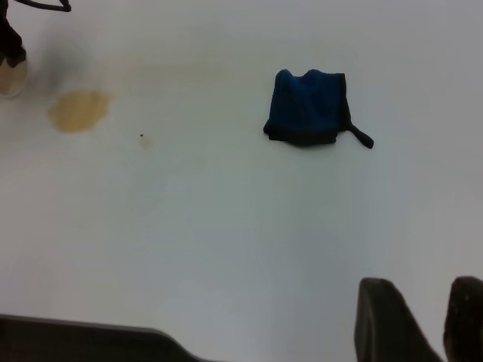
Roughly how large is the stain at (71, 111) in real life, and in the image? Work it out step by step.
Actual span ≈ 8.0 cm
Edges: (48, 111), (107, 111)
Apparent span = 107 - 48 = 59 px
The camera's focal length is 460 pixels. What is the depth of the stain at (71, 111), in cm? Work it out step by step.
Distance from the camera = focal length · actual span / apparent span = 460 · 8.0 / 59 = 62.4 cm
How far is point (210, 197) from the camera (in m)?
0.544
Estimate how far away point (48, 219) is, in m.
0.533
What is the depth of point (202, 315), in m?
0.466
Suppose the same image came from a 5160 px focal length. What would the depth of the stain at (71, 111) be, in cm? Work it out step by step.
Distance from the camera = focal length · actual span / apparent span = 5160 · 8.0 / 59 = 699.7 cm
